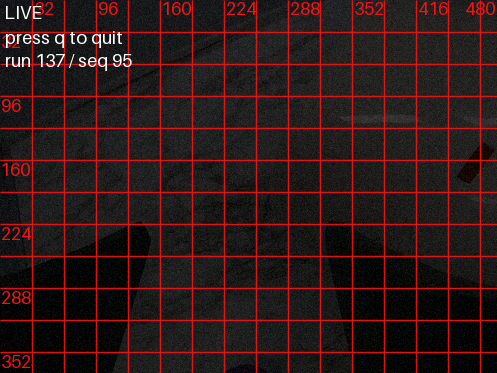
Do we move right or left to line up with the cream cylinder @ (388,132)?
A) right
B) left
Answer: A)
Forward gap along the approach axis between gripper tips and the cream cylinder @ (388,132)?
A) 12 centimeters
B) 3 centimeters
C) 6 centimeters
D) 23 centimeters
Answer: C)
